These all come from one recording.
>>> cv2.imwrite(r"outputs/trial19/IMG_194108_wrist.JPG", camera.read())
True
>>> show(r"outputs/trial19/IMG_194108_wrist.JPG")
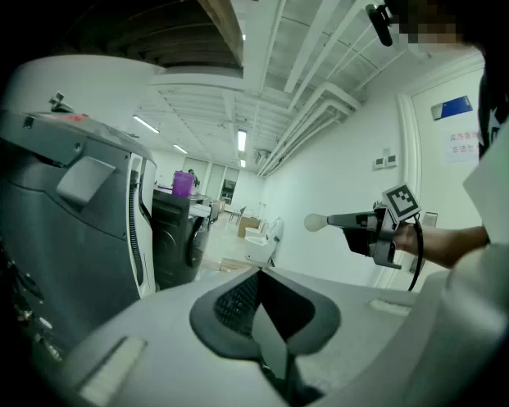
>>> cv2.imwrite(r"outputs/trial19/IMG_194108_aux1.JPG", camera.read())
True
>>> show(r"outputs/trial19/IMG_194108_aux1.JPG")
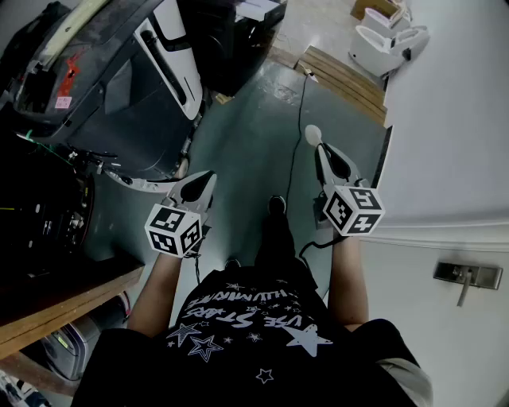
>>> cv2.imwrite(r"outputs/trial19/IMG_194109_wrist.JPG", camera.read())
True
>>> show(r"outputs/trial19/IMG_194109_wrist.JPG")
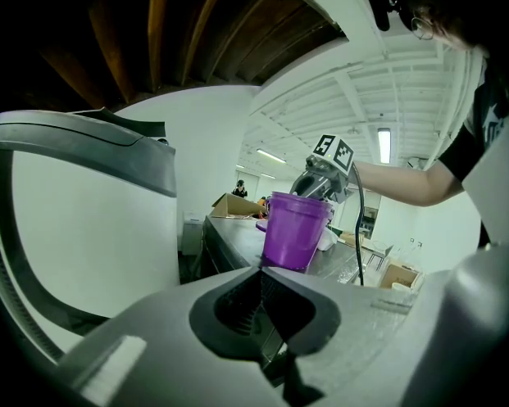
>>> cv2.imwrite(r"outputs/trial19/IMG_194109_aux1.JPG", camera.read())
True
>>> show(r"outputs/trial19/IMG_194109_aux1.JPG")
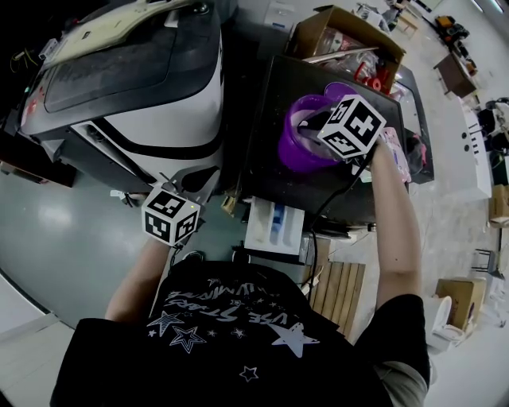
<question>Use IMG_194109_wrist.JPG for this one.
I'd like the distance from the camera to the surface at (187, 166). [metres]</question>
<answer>Around 1.21 m.</answer>
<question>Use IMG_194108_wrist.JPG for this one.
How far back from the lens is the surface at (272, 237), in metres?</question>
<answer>Around 2.37 m.</answer>
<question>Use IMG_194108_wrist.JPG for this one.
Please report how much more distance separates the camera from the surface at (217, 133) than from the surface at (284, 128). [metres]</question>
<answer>Around 1.11 m.</answer>
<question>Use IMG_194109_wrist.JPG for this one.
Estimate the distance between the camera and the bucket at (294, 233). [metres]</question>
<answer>Around 0.25 m.</answer>
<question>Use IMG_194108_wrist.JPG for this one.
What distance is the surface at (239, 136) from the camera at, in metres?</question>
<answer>Around 2.64 m.</answer>
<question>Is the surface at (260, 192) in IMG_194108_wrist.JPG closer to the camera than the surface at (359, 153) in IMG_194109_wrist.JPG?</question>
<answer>No.</answer>
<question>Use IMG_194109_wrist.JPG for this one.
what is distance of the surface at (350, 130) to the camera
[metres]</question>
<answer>Around 1.42 m.</answer>
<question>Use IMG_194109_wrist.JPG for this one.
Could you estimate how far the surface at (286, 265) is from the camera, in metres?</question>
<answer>Around 0.26 m.</answer>
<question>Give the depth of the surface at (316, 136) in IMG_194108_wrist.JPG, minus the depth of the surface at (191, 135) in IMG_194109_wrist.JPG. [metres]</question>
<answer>0.75 m.</answer>
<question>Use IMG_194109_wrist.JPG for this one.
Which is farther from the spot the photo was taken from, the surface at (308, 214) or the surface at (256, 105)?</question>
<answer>The surface at (256, 105).</answer>
